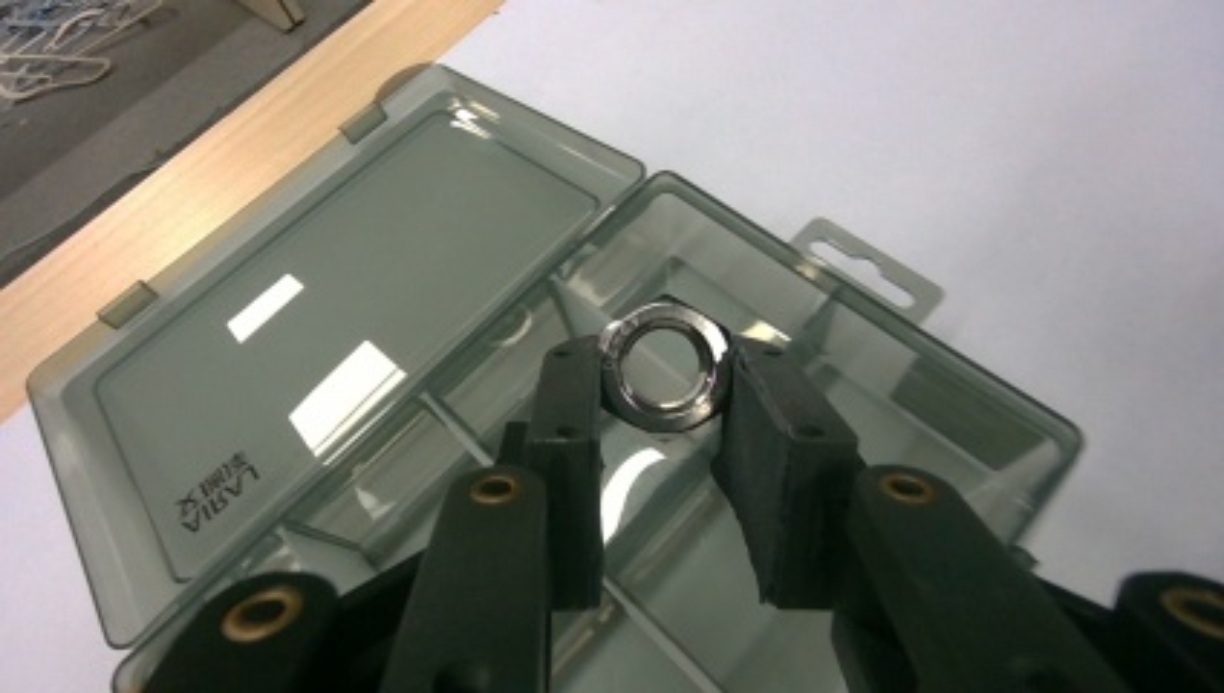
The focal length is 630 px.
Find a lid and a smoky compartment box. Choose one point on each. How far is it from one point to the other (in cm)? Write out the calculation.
Lid: pixel (333, 391), depth ≈ 21.4 cm
Smoky compartment box: pixel (925, 420), depth ≈ 17.7 cm
Difference in the image plane ≈ 18.5 cm
Depth difference = 21.4 - 17.7 = 3.7 cm
Distance = √(difference in the image plane² + depth difference²) = √(18.5² + 3.7²) = 18.9 cm
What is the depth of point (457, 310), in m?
0.22
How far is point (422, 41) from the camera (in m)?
0.34
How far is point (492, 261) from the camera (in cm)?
23.0
